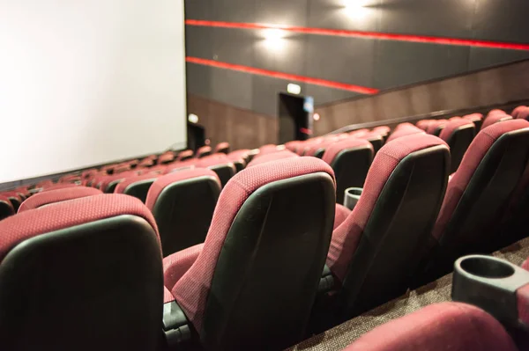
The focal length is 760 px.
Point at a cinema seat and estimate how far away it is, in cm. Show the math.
Location: (389, 223)
Endpoints: (343, 318), (431, 135)
Size in the image = sqrt((431 - 343)**2 + (318 - 135)**2) = 203 px
Physical size ~ 72.0 cm
Depth = focal length * physical size / size in the image = 760 * 72.0 / 203 = 269.6 cm
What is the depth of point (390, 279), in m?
2.861
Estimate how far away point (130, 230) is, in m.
2.010
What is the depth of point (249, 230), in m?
2.245
